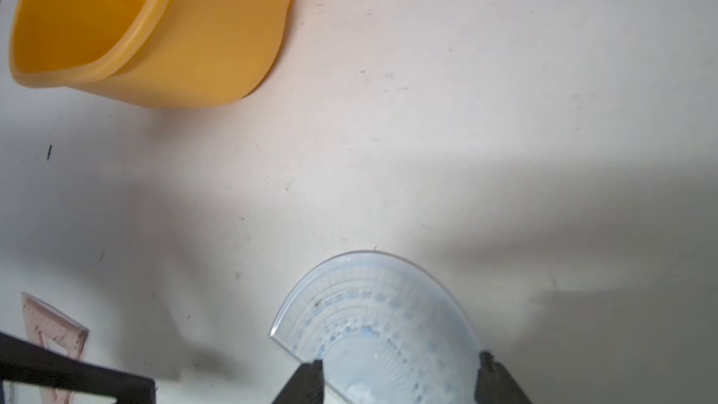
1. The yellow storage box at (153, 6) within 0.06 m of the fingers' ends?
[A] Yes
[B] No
B
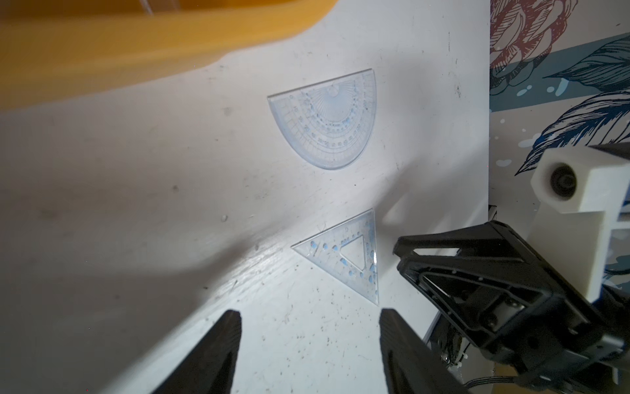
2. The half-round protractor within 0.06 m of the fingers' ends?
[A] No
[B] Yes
A
